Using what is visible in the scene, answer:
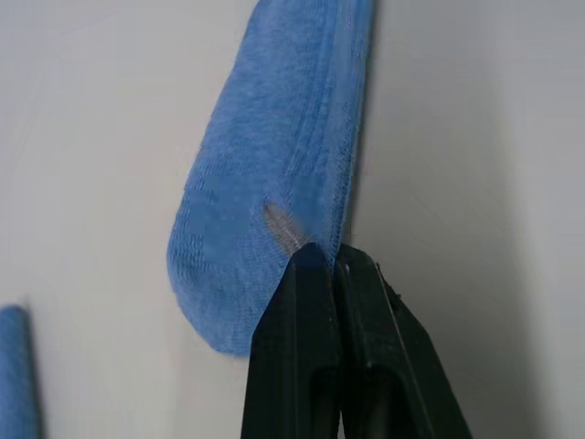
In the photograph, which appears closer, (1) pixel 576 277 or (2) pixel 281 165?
(1) pixel 576 277

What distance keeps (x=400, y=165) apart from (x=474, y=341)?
4.9 centimetres

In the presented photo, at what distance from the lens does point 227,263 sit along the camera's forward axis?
0.383ft

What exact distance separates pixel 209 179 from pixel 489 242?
93 mm

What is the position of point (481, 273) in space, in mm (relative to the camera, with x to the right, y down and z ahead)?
(46, 13, 87)

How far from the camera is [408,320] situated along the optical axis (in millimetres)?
67

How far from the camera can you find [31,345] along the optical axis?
0.515ft

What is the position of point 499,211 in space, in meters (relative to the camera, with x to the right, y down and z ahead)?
(0.052, -0.002, 0.090)

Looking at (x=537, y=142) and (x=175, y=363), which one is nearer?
(x=537, y=142)

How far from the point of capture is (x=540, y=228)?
3.35 inches

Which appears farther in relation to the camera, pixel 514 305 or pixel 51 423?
pixel 51 423

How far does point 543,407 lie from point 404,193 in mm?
57

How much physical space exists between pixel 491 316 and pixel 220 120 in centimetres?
11.3

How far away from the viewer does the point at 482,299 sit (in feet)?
0.278

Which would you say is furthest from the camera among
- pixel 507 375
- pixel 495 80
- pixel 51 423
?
pixel 51 423

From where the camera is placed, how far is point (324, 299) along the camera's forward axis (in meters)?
0.069

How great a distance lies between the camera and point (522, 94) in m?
0.096

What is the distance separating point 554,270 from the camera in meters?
0.081

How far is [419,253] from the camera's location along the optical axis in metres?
0.093

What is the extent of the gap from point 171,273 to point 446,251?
0.299 ft

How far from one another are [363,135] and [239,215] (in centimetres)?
4.8

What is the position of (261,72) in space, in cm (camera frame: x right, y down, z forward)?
(-1.2, -5.7, 14.0)

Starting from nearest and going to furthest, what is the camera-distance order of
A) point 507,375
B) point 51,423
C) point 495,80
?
point 507,375 < point 495,80 < point 51,423
